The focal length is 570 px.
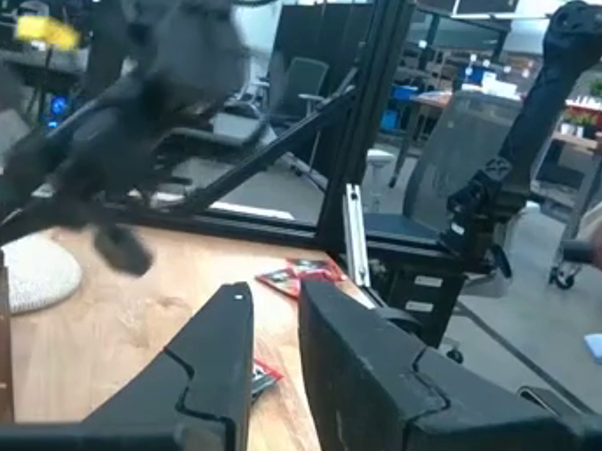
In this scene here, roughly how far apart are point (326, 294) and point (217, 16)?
31.1 cm

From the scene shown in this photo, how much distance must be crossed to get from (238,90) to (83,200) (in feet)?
0.418

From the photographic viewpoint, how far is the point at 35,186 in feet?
1.173

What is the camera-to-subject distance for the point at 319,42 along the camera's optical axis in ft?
16.031

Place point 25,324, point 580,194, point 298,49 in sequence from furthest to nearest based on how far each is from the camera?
point 298,49 > point 580,194 > point 25,324

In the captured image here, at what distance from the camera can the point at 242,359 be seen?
74mm

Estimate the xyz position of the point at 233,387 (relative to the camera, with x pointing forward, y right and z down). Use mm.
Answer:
(66, -8, 19)

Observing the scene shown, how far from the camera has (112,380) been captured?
41.4 cm

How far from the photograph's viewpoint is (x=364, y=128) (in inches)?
31.88

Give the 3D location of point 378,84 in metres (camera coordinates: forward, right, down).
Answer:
(0.797, 0.105, -0.195)

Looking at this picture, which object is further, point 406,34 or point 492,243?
point 492,243

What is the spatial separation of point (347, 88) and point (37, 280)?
48.9 centimetres

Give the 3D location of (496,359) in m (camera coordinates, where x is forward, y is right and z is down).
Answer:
(2.568, 0.811, 0.563)

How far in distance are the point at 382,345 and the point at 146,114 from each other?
313 millimetres

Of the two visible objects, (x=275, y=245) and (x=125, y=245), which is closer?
(x=125, y=245)

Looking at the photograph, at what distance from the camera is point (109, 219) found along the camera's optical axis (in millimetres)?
380

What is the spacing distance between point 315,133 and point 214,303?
722 mm

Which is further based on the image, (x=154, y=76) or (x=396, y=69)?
(x=396, y=69)

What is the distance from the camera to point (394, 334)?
0.083m

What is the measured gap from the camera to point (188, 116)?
0.362m

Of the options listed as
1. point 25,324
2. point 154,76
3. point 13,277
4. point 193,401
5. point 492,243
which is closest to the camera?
point 193,401

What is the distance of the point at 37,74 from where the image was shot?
3.598 ft

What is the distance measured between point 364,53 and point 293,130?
0.477 feet
